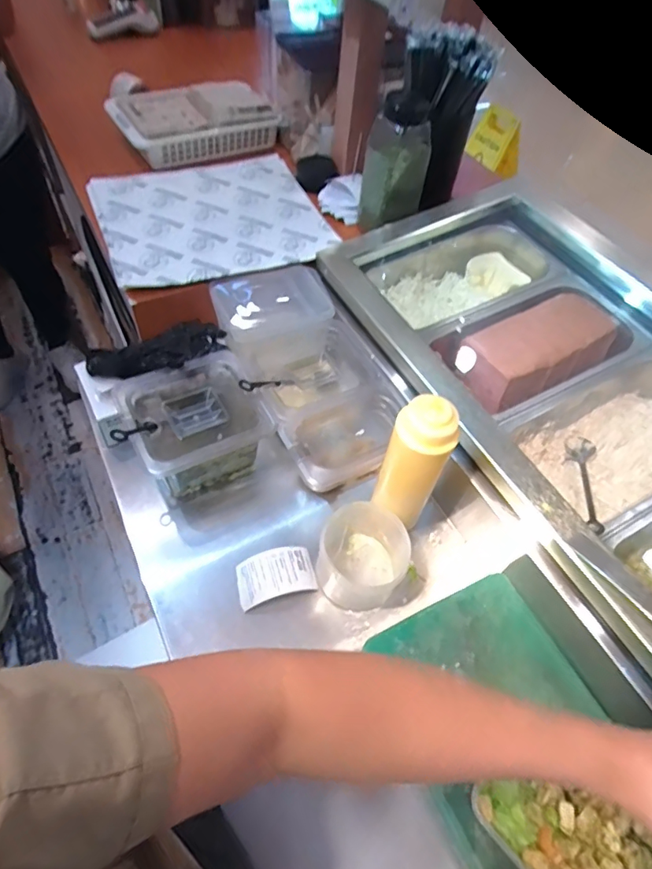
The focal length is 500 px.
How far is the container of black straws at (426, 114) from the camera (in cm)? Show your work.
Opposite edges: (454, 24), (384, 225)
Real size ≈ 35.0 cm
Size in the image = √((454 - 384)² + (225 - 24)²) = 213 px
Depth = focal length × real size / size in the image = 500 × 35.0 / 213 = 82.2 cm
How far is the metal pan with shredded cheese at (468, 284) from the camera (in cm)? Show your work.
Opposite edges: (389, 303), (537, 246)
Real size ≈ 26.1 cm
Size in the image = √((537 - 389)² + (303 - 246)²) = 159 px
Depth = focal length × real size / size in the image = 500 × 26.1 / 159 = 82.1 cm
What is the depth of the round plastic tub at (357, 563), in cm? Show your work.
Opposite edges: (361, 501), (361, 611)
Real size ≈ 13.5 cm
Size in the image = 611 - 501 = 110 px
Depth = focal length × real size / size in the image = 500 × 13.5 / 110 = 61.4 cm
